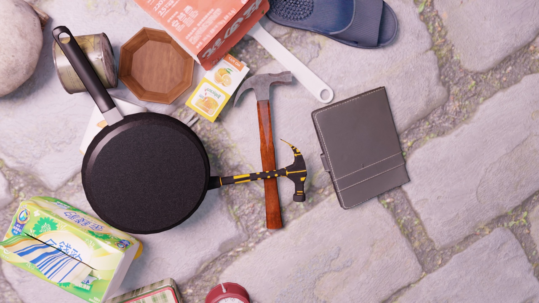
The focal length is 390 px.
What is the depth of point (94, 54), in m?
0.591
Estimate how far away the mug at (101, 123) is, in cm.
65.4
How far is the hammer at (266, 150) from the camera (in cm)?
73.4
